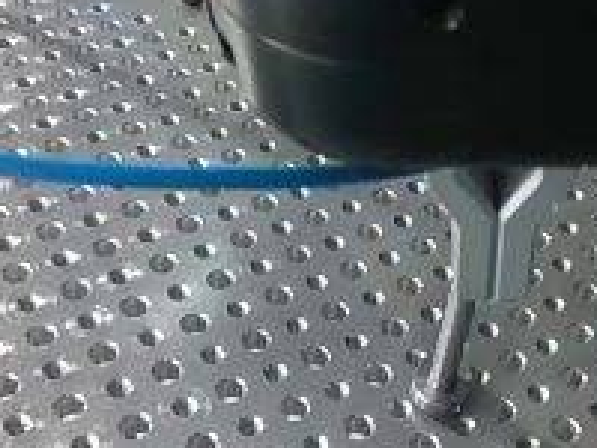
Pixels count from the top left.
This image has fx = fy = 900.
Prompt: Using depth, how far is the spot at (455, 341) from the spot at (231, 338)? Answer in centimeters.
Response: 7.4

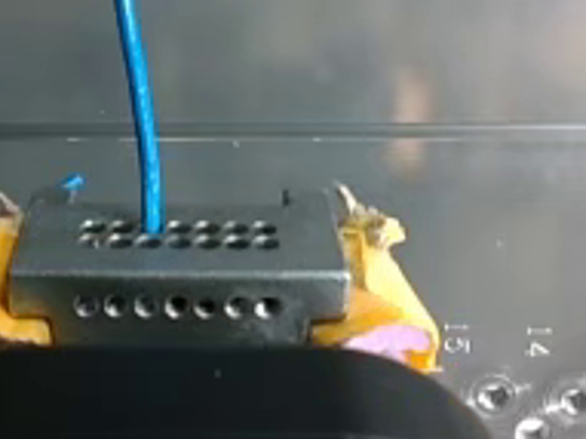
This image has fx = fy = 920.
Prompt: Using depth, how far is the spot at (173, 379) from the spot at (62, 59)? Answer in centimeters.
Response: 16.9

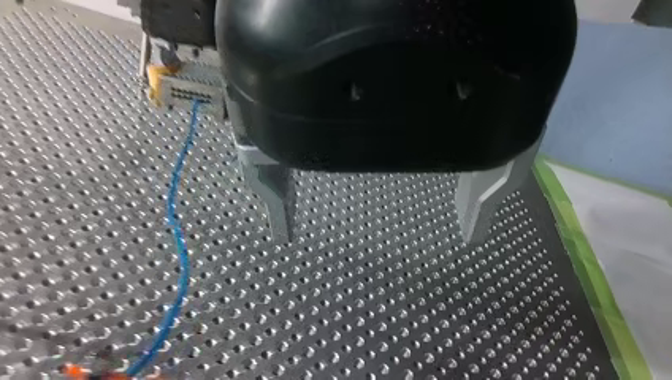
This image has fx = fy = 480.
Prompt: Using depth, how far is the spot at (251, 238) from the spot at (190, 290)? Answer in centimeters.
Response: 8.1

